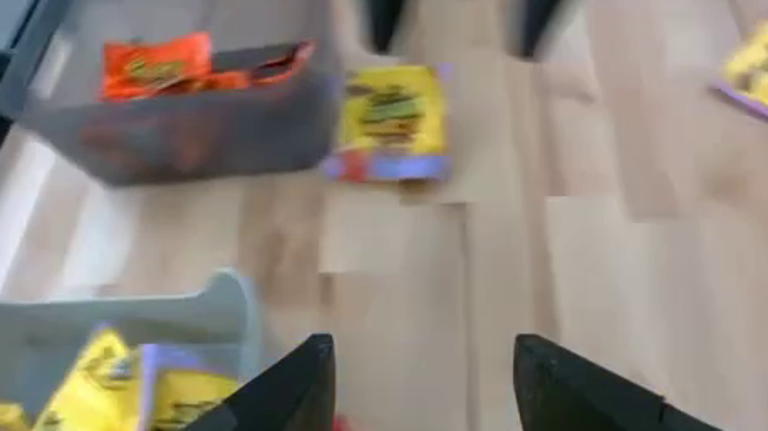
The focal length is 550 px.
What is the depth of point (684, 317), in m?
0.271
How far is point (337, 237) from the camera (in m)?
0.329
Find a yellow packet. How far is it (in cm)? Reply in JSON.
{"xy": [393, 129], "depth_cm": 34.0}
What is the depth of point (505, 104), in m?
0.354
